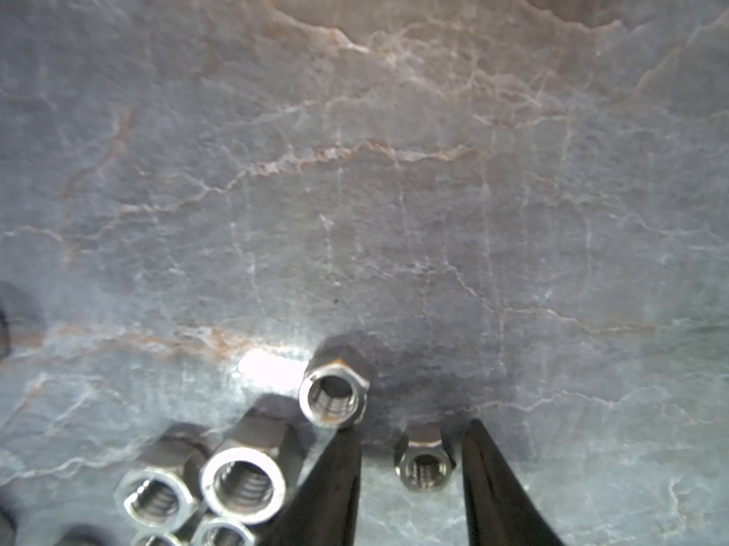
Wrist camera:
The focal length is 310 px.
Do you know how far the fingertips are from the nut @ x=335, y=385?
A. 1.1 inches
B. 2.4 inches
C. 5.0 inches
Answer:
A
